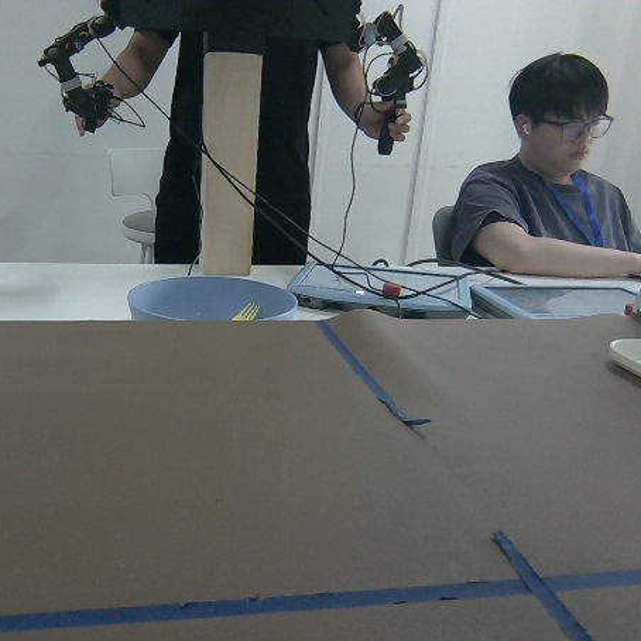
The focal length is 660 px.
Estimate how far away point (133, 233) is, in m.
1.908
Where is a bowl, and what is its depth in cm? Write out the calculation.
Position in the image: (189, 297)
Opposite edges: (127, 297), (294, 297)
Span in pixels = 294 - 127 = 167 px
Physical span ~ 19.7 cm
Distance = focal length * physical span / span in pixels = 660 * 19.7 / 167 = 77.9 cm
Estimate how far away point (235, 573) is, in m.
0.308
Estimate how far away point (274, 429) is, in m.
0.448
